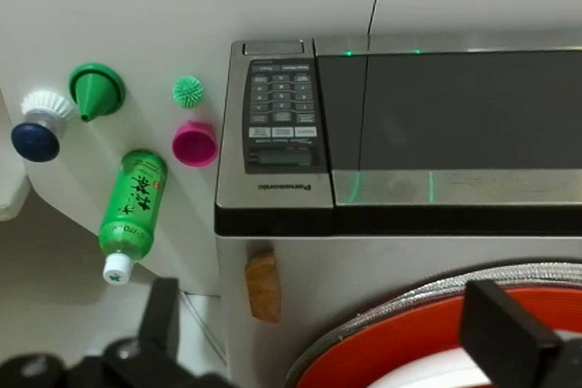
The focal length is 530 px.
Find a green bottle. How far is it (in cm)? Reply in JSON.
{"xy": [133, 204], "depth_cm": 65.9}
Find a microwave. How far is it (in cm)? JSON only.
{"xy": [518, 110], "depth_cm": 45.5}
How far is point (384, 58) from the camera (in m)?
0.536
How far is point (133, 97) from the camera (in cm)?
67.6
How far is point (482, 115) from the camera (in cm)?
45.3
